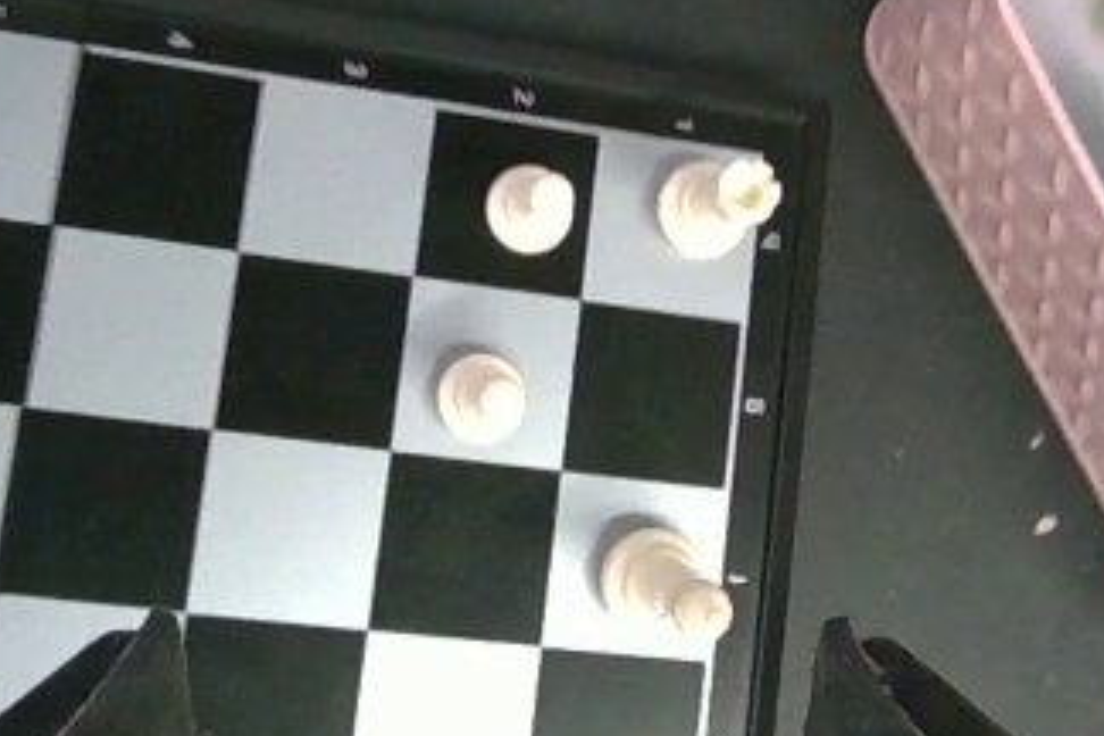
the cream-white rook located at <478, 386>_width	1.5 centimetres.
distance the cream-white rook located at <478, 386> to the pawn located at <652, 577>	4.5 centimetres.
